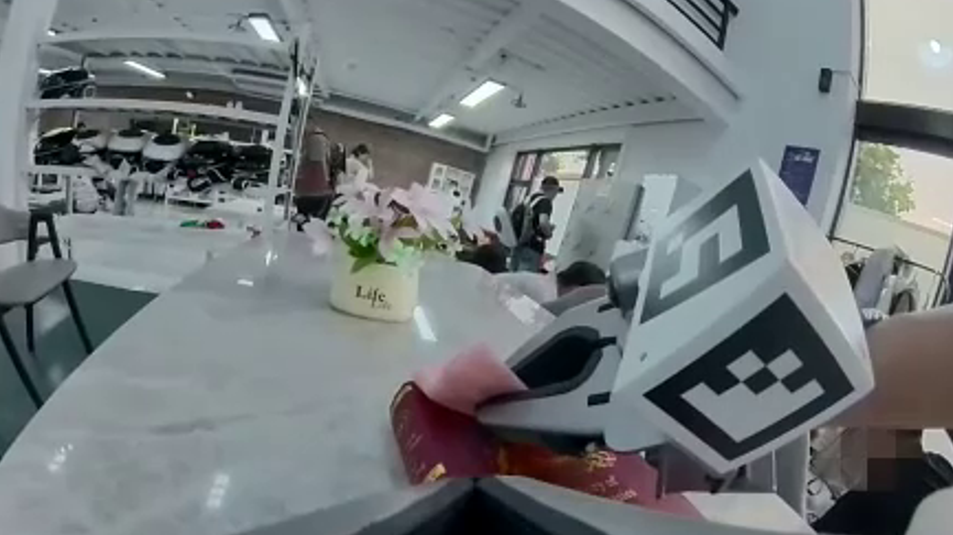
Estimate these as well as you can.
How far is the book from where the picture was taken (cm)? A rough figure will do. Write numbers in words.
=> nineteen centimetres
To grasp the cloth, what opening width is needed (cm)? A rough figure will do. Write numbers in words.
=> four centimetres
